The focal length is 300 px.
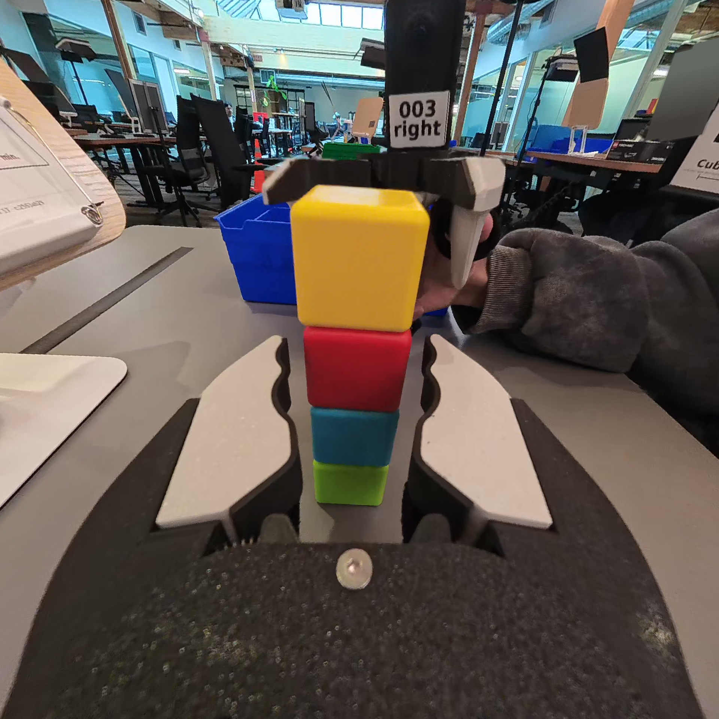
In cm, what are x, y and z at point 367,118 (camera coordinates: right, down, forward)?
(5.8, -173.2, 216.8)

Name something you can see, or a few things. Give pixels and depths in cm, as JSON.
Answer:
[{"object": "four-cube tower", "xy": [355, 350], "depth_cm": 11.6}]

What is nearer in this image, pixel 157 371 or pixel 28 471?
pixel 28 471

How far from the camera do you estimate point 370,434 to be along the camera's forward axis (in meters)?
0.141

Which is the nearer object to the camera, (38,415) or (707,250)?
(38,415)

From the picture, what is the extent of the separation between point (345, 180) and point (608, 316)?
271mm

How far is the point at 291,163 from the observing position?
0.409 feet

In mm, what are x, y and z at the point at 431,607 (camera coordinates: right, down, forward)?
(11, 37, 45)

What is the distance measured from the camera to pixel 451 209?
16.0cm

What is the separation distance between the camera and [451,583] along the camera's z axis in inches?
1.86

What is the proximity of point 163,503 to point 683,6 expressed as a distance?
250.12 inches

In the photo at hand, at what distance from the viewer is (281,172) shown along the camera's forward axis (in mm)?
121

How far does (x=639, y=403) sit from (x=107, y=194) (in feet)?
1.620

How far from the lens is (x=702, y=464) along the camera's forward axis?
0.226 m

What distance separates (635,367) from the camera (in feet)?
1.003

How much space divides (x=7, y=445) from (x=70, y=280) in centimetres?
31.4

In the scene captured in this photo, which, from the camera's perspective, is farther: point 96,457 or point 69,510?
point 96,457

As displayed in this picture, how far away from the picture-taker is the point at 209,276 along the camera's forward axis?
453 mm
